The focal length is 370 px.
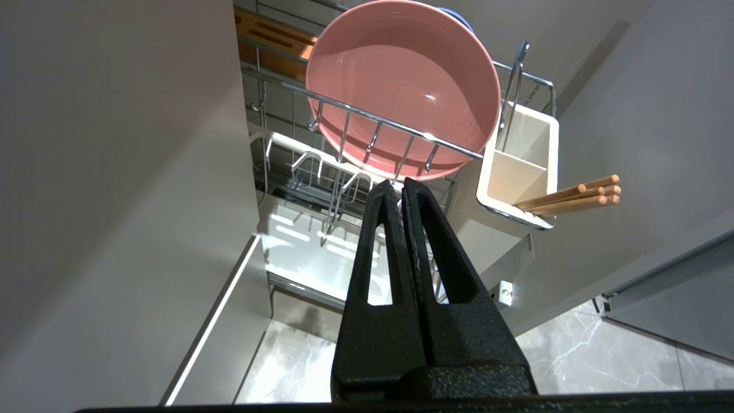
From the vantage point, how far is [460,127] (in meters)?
0.412

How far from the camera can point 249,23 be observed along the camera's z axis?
1.433 feet

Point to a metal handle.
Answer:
(512, 86)

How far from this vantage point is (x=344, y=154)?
1.473 ft

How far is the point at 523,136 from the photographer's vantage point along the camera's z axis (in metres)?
0.445

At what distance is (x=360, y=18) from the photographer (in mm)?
353
